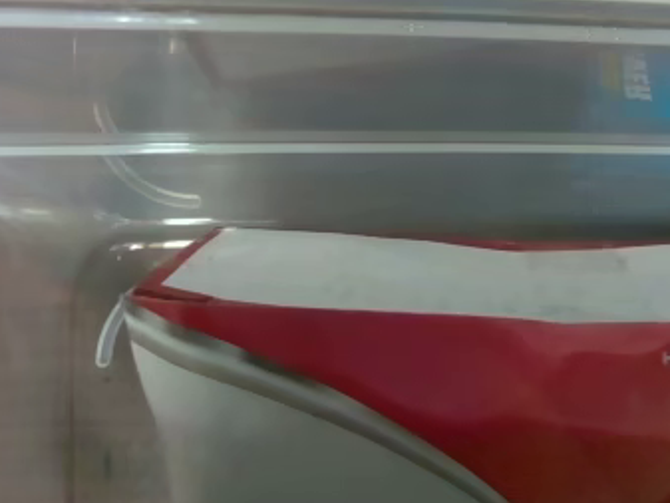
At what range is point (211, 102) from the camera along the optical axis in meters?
0.16

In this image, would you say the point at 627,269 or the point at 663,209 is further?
the point at 663,209

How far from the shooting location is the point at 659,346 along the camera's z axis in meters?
0.06

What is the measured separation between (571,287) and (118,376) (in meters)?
0.12

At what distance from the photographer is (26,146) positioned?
0.16 meters

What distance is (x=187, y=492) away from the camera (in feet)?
0.20

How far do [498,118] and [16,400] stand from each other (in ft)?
0.42

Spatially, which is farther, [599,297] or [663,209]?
[663,209]

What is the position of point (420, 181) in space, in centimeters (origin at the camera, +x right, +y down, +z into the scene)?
(2.1, -1.7, 15.8)

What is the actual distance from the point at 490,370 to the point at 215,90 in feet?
0.40

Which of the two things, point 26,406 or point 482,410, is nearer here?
point 482,410

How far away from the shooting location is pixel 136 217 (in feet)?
0.52

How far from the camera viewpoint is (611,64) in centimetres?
16.0

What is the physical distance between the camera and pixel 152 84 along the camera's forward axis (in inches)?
6.32

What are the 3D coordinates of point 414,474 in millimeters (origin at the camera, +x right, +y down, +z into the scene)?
(7, 21, 59)

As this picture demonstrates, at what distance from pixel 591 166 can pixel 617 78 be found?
0.96 inches

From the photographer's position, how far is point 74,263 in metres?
0.16

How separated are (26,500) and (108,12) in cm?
11.1

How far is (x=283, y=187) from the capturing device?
0.518 feet

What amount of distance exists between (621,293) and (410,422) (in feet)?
0.09

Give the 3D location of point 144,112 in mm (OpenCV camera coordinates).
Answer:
(-43, -32, 160)
